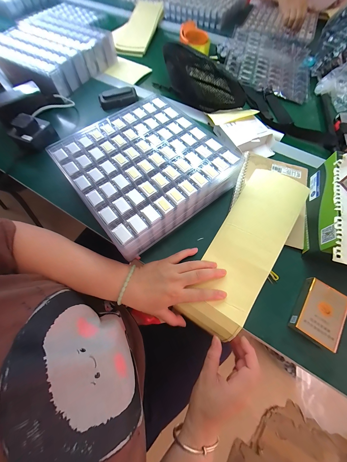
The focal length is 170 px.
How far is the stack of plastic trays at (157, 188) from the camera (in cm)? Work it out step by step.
Edges: (96, 220), (214, 135)
Actual size ≈ 29.5 cm
Size in the image = √((214 - 96)² + (220 - 135)²) = 145 px
Depth = focal length × actual size / size in the image = 170 × 29.5 / 145 = 34.6 cm
